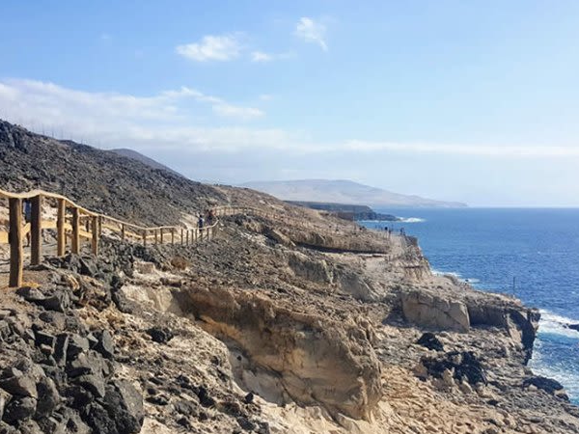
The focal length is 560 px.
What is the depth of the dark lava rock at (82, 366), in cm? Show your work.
Opposite edges: (66, 367), (102, 367)
True size ≈ 37.5 cm
Apparent size = 102 - 66 = 36 px
Distance from the camera = focal length · true size / apparent size = 560 · 37.5 / 36 = 583.3 cm
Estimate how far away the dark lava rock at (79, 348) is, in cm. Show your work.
Opposite edges: (72, 333), (72, 359)
True size ≈ 27.6 cm
Apparent size = 359 - 333 = 26 px
Distance from the camera = focal length · true size / apparent size = 560 · 27.6 / 26 = 594.5 cm
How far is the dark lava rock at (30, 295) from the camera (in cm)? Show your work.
Opposite edges: (16, 290), (45, 297)
True size ≈ 36.8 cm
Apparent size = √((45 - 16)² + (297 - 290)²) = 30 px
Distance from the camera = focal length · true size / apparent size = 560 · 36.8 / 30 = 686.9 cm
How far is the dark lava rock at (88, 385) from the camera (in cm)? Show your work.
Opposite edges: (77, 377), (104, 395)
True size ≈ 33.1 cm
Apparent size = √((104 - 77)² + (395 - 377)²) = 32 px
Distance from the camera = focal length · true size / apparent size = 560 · 33.1 / 32 = 579.2 cm
